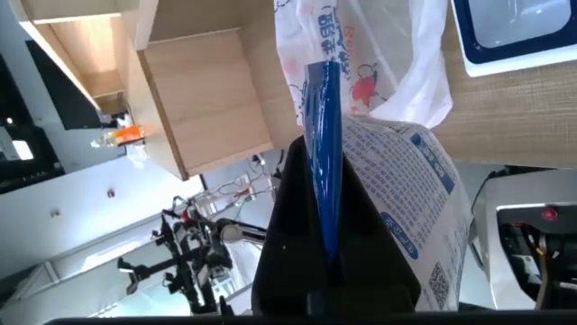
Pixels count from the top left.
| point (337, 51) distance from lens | 426mm |
